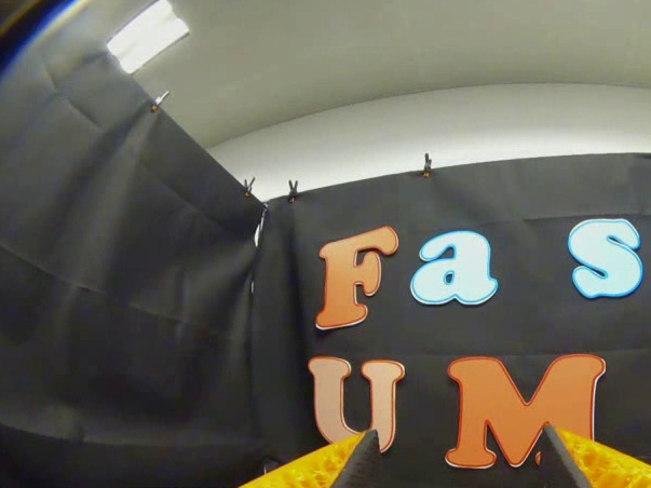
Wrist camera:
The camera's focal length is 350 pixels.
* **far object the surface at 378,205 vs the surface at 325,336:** the surface at 378,205
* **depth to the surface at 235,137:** 2933mm
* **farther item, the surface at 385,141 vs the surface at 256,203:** the surface at 385,141
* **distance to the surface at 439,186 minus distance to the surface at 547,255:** 341mm
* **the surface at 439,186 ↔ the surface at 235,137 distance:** 2406mm
